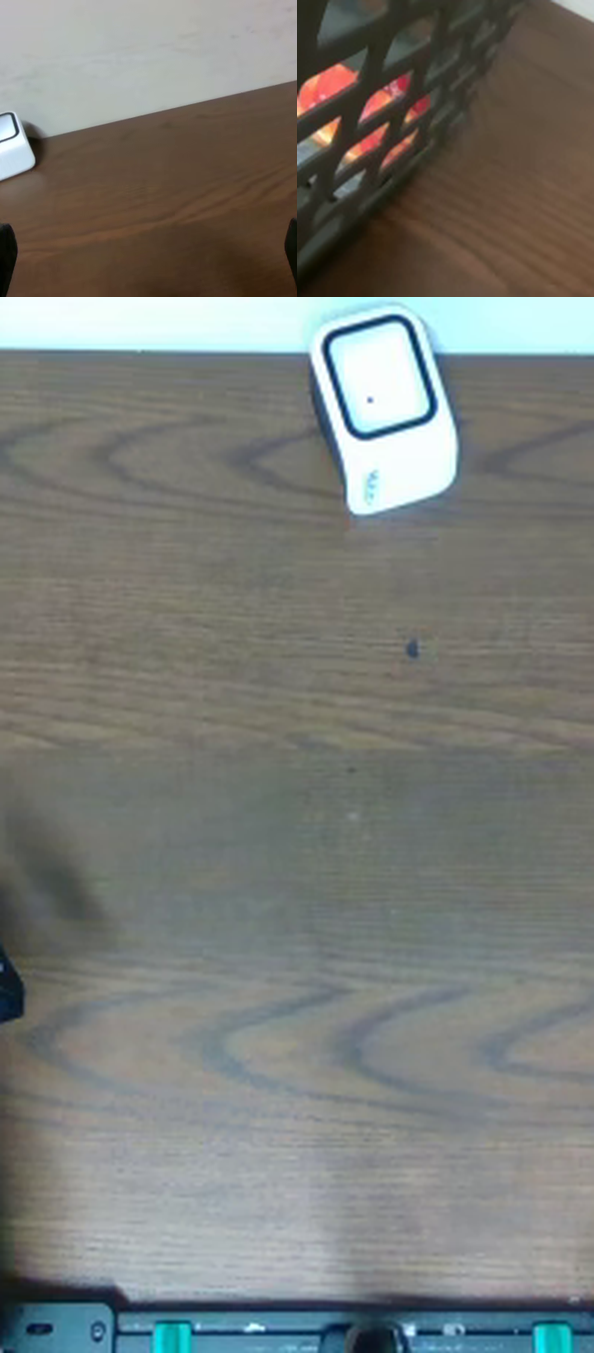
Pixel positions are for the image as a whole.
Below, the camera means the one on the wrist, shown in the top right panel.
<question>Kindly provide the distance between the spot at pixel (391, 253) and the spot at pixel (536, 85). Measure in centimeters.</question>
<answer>20.2 cm.</answer>
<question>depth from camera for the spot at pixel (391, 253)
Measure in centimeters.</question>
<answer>32.3 cm.</answer>
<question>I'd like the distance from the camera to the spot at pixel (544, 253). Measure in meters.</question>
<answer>0.347 m.</answer>
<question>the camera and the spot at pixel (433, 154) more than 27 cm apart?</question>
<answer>Yes.</answer>
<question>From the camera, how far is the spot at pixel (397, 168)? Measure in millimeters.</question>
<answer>326 mm.</answer>
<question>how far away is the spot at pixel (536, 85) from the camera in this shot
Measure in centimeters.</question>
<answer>47.9 cm.</answer>
